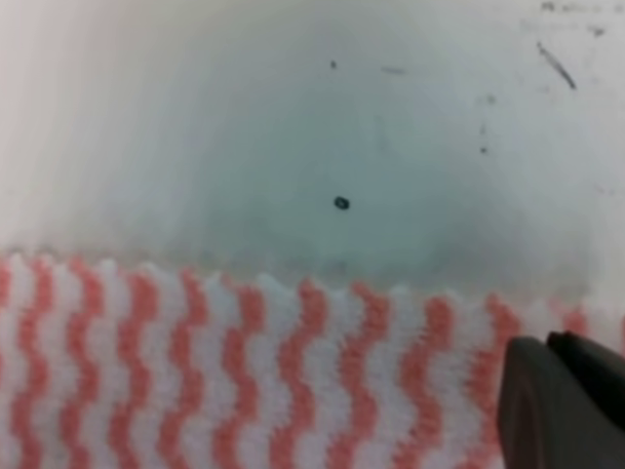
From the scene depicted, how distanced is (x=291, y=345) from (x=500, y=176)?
0.066 meters

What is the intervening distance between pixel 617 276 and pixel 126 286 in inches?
4.76

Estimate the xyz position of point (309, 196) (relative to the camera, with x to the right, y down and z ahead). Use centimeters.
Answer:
(-0.1, -1.0, 16.2)

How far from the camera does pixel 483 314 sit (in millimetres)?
145

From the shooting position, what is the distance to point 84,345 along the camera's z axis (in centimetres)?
16.5

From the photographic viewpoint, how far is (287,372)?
151mm

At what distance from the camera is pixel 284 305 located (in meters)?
0.154

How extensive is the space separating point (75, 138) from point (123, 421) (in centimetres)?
7.8

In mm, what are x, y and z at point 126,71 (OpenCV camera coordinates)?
(-51, -45, 172)

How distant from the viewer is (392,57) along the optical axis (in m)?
0.162

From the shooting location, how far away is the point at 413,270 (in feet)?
0.512

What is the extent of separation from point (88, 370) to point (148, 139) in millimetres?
64

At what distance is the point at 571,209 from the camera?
151 mm

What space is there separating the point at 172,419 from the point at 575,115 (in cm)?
12.4

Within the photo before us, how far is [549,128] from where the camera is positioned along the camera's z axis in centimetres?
15.4

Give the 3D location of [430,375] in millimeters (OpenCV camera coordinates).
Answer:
(27, 32, 144)

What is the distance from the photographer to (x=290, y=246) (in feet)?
0.531
